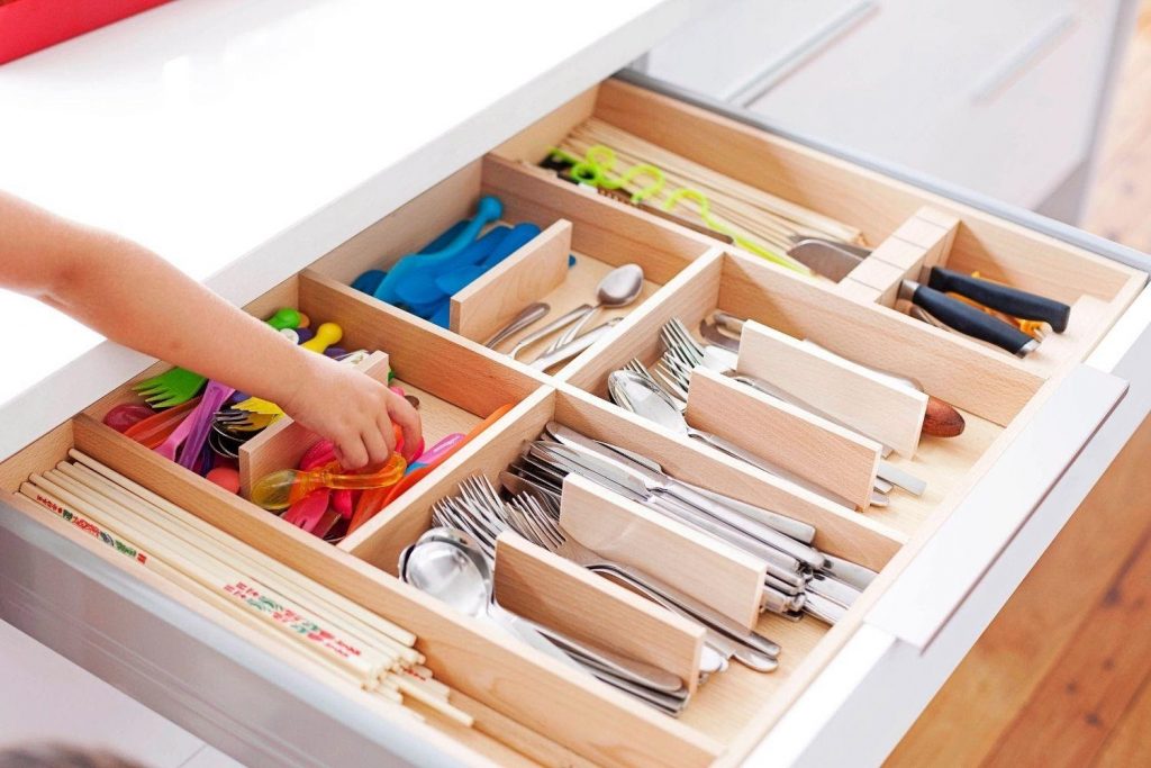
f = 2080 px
The chopstick located at 245,585 appears at a camera distance of 932 mm.
The true length of the chopstick located at 245,585, not its pixel size, is 224 mm.
From the lens, the metal spoon located at 482,604 is about 965 mm away.
The metal spoon located at 482,604 lies at a distance from the metal fork located at 554,539 of about 74 mm.
Relative to the camera, the metal fork located at 554,539 sits at a depth of 1026 mm.
